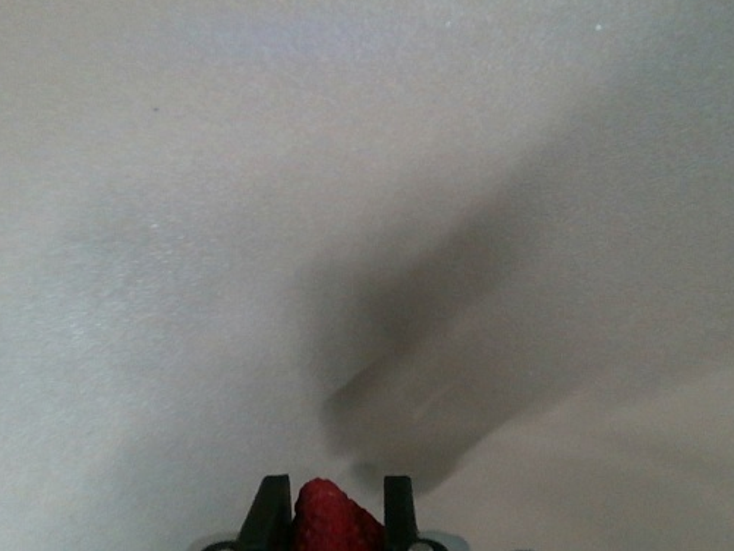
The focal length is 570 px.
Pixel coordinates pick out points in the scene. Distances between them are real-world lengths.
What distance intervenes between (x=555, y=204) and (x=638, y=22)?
0.047m

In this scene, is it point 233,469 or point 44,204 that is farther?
point 233,469

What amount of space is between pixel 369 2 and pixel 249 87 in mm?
36

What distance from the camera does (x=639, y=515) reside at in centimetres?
17.9

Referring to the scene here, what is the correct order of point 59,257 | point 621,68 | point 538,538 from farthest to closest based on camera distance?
point 538,538
point 59,257
point 621,68

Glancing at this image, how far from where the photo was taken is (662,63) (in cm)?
13.9

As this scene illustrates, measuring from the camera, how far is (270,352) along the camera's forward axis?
169 mm

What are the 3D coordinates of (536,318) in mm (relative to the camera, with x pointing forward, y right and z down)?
(161, 49, 12)

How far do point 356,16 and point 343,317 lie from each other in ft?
0.259

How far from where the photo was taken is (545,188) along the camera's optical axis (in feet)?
0.493

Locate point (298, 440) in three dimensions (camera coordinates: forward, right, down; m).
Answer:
(0.178, -0.022, 0.052)

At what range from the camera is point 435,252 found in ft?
0.514

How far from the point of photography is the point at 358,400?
17.2cm

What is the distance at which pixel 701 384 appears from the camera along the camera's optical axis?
0.164 meters

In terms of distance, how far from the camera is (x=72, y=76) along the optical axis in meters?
0.148

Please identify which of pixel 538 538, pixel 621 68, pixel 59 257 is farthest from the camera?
pixel 538 538

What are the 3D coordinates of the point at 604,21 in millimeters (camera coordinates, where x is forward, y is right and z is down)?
(137, 57, -61)

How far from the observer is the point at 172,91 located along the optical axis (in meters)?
0.148

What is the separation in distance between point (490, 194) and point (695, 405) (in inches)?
3.56

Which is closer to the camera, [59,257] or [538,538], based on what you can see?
[59,257]

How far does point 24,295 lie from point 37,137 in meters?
0.047

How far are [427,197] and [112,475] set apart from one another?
13.7 centimetres

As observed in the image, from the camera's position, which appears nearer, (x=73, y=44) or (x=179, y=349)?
(x=73, y=44)
